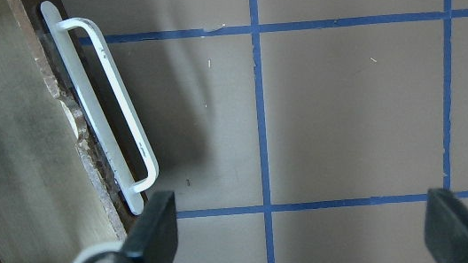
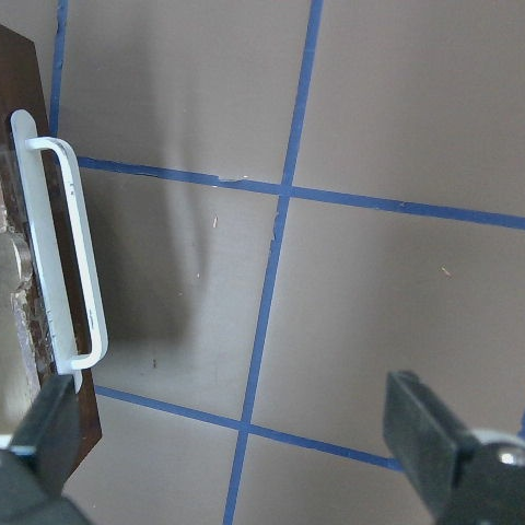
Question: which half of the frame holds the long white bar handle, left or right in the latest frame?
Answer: left

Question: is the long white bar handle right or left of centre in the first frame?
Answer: left

